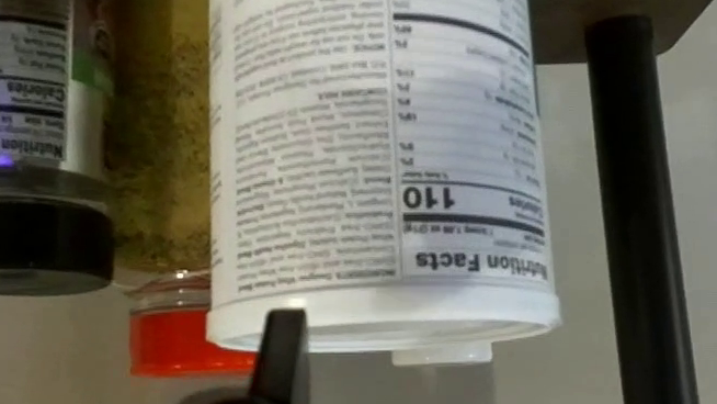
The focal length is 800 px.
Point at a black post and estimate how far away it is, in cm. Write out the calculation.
Position in the image: (645, 254)
Opposite edges: (609, 270), (679, 261)
Size in the image = √((679 - 609)² + (270 - 261)²) = 71 px
Physical size ≈ 2.8 cm
Distance from the camera = focal length × physical size / size in the image = 800 × 2.8 / 71 = 31.5 cm
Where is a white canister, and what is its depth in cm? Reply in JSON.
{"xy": [376, 100], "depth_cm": 20.4}
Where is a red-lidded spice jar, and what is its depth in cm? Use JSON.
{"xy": [157, 114], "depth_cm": 28.7}
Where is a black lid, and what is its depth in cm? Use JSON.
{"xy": [20, 246], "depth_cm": 24.2}
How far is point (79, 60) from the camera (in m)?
0.259
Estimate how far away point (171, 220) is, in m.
0.277
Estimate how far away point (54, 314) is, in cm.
47.1
